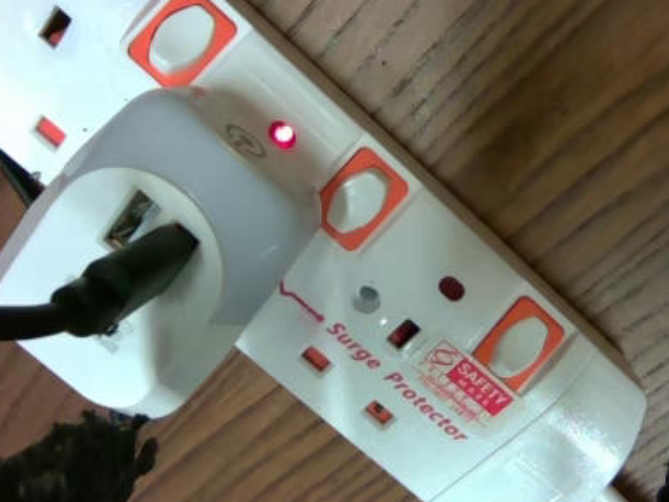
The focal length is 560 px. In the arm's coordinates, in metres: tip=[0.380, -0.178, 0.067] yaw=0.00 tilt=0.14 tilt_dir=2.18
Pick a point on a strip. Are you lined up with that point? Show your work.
Strip: pixel (427, 364)
Spot straight below the gripper: (420, 325)
Gap right in the image: about 0.003 m
Gap up in the image: about -0.010 m
Image right, in the arm's axes = (cos(yaw), sin(yaw)) = (cos(0.00), sin(0.00)) = (1.000, 0.000)
Image up, in the arm's axes = (-sin(yaw), cos(yaw)) = (0.000, 1.000)
Move = gap right * image right + gap up * image up = 0.003 * (1.000, 0.000) + (-0.010) * (0.000, 1.000) = (0.003, -0.010) m
Target = tip + move = (0.380, -0.178) + (0.003, -0.010) = (0.383, -0.188) m
Distance to move = sqrt(0.003^2 + (-0.010)^2) = 0.010 m
Lined up (within 0.02 m)? 0.010 < 0.02, so yes
